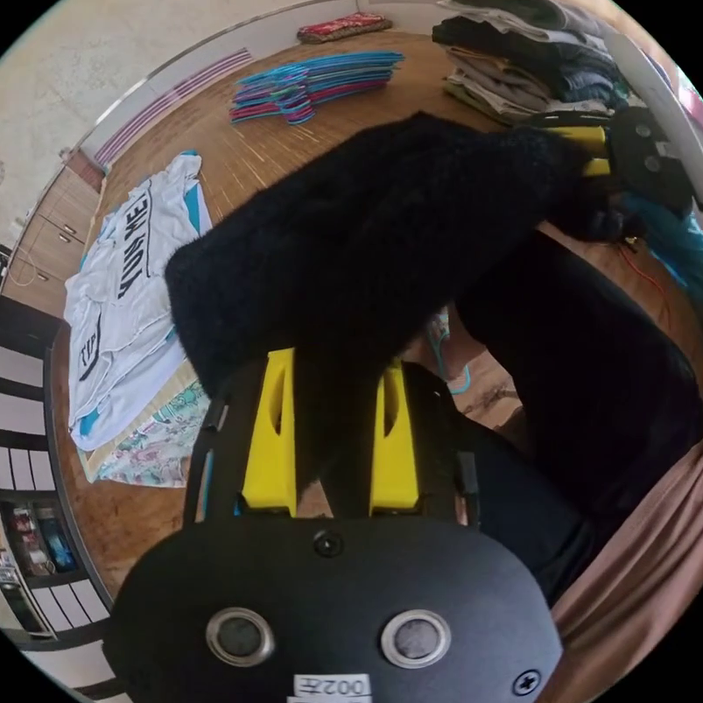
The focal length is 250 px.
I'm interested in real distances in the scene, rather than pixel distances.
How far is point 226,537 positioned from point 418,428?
0.066 metres

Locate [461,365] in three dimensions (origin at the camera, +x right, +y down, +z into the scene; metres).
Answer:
(0.311, 0.039, 0.660)

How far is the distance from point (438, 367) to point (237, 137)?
88.8 centimetres

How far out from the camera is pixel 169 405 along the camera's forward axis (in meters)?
0.310

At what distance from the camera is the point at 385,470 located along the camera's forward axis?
0.224 feet

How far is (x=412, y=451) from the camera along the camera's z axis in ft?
0.242

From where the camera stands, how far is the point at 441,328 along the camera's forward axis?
2.384 ft

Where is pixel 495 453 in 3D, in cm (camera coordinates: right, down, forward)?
(13.8, 9.6, 20.3)

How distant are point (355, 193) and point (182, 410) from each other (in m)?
0.394

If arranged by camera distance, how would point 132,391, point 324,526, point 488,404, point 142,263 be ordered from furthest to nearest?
point 488,404 > point 142,263 > point 132,391 > point 324,526

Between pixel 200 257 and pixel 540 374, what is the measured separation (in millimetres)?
424

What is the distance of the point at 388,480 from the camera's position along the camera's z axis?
66mm

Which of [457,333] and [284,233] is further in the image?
[457,333]

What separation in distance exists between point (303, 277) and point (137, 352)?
12.34 inches

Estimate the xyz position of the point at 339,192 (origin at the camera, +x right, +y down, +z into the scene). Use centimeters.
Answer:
(-1.3, -18.8, 25.7)

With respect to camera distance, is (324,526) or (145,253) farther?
(145,253)

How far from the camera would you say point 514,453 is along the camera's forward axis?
205 millimetres

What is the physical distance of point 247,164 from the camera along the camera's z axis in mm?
399

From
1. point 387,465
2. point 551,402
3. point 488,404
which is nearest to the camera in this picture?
point 387,465

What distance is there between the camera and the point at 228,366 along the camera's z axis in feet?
0.748

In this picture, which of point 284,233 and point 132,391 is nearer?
point 284,233

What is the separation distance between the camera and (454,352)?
0.620 metres

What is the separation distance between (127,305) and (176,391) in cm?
24.0
